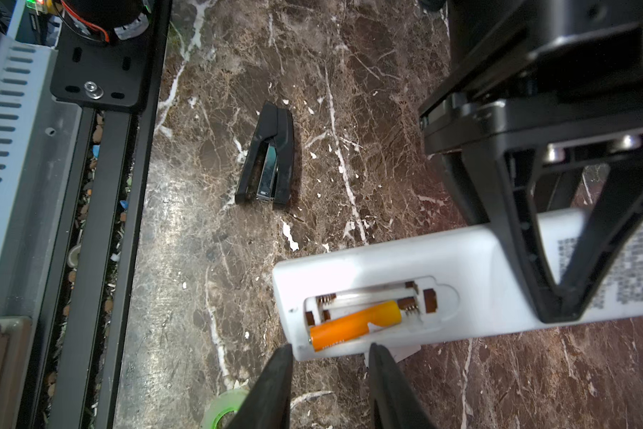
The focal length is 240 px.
In the wrist-mounted camera's picture, how far above or below the tool's aim does the black stapler appear, in cm? Answer: Offset is 3.8 cm up.
Is the black stapler located at the right of the gripper, in this picture? True or false? Answer: false
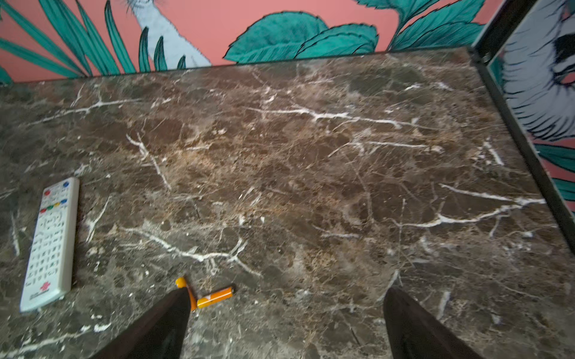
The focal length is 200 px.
Is the remote located at the right of the gripper, in this picture? True or false? Answer: false
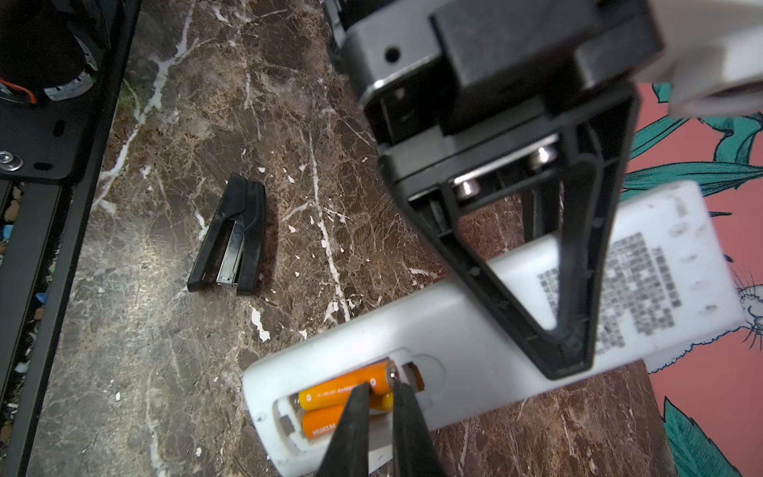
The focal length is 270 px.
Is the orange battery located at (327, 394) located at the right of the gripper, in this picture? True or false? Answer: false
